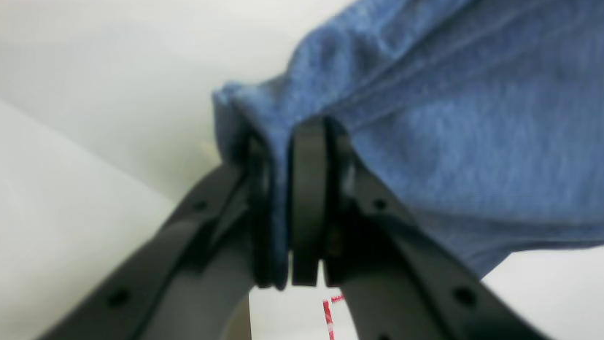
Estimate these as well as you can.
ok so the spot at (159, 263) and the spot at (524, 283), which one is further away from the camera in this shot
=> the spot at (524, 283)
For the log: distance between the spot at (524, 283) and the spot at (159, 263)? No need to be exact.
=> 52 cm
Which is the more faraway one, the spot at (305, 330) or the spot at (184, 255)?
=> the spot at (305, 330)
